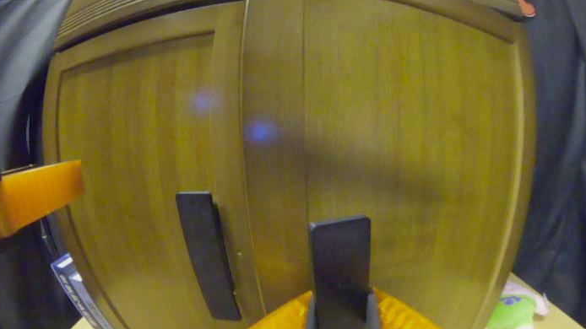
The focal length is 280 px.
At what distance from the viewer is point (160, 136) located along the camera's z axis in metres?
0.21

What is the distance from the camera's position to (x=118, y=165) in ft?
0.69

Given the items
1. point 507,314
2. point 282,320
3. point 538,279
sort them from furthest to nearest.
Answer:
point 538,279, point 507,314, point 282,320

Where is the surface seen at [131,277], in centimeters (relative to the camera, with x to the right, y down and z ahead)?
(-18.5, 13.3, 23.2)

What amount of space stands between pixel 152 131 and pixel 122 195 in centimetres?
7.6

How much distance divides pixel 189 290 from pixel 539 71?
0.98 m

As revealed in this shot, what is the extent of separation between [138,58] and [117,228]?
0.590 feet

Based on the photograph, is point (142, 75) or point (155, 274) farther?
point (155, 274)

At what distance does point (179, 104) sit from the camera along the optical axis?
203 mm

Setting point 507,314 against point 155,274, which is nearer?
point 155,274

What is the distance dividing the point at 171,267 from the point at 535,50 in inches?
39.83

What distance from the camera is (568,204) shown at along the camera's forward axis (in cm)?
53.4

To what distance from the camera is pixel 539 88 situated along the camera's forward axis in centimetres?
50.1

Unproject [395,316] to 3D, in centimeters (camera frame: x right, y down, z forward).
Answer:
(4.5, 8.1, 10.0)

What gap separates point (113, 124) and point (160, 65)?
7.2 cm

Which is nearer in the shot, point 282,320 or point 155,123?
point 282,320

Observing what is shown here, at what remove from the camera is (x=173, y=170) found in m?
0.21

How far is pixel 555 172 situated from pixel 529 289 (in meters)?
0.47

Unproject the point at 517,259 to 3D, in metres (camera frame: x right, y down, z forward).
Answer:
(0.725, 0.351, 0.600)

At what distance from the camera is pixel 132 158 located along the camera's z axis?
21.0 cm

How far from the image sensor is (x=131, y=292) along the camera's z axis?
0.775 ft

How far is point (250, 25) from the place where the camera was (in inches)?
5.06

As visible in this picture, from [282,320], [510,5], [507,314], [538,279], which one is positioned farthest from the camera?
[538,279]
